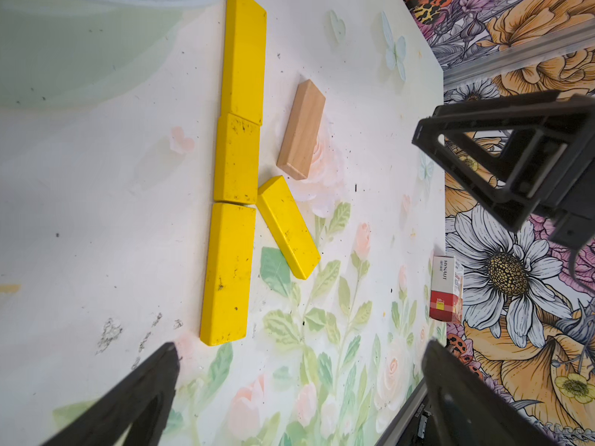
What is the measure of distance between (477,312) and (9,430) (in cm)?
82.6

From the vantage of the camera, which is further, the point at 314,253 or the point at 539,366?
the point at 539,366

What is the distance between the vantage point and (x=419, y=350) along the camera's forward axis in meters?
0.487

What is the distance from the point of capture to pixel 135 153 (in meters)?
0.144

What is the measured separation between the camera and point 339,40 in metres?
0.294

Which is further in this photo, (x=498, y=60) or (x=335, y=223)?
(x=498, y=60)

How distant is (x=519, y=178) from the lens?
0.494 feet

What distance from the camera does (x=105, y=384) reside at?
0.445 feet

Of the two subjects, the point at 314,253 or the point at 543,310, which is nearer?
the point at 314,253

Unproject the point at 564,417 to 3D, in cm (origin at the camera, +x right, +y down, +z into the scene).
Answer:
(58.3, 39.7, 54.0)

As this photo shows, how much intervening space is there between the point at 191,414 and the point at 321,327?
0.446 ft

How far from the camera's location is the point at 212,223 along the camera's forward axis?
6.86 inches

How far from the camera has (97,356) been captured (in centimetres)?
13.3

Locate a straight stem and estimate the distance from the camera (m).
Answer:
[234,161], 0.177 m

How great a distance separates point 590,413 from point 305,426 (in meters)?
0.683

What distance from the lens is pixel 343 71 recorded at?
30.1 centimetres

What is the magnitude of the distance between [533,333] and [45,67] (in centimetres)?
88.0

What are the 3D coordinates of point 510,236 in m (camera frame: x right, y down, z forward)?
(0.541, 0.031, 0.620)
